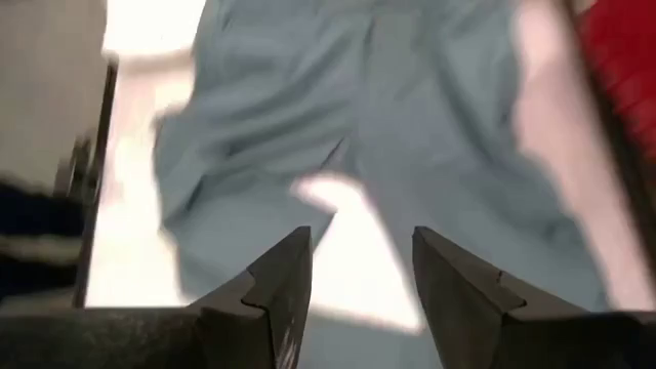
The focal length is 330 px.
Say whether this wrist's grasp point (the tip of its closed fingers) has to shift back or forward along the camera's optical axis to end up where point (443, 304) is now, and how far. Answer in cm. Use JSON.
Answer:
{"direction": "back", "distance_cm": 2.8}

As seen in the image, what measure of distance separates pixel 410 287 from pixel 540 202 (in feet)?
0.666

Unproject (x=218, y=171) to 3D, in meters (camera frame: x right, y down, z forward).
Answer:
(-0.161, -0.021, 0.482)

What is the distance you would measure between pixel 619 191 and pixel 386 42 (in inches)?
14.90

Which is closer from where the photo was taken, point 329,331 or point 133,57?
point 329,331

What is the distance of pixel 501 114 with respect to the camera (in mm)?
468

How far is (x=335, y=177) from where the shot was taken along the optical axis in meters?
0.465

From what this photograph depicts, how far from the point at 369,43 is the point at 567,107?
301mm

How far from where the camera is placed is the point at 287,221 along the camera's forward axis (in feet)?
1.485

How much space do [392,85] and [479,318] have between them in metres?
0.471

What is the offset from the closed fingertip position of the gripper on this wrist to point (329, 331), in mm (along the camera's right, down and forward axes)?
(-10, 161, 299)

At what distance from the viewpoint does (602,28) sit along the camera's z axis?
41.6 cm

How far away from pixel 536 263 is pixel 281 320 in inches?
17.10

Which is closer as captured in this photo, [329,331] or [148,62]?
[329,331]

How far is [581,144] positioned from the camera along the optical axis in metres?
0.444

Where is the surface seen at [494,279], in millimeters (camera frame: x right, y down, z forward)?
(35, 20, 69)

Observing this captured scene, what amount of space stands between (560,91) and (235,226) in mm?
498

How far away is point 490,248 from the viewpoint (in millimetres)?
417

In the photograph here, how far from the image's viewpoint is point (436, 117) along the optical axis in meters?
0.476

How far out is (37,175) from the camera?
1.372 metres

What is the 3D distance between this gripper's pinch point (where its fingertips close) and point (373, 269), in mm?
331

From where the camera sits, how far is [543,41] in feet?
1.623

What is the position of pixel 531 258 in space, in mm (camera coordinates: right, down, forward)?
(251, 90, 408)

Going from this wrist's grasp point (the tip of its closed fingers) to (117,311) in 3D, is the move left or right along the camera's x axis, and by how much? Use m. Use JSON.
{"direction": "left", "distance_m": 0.033}
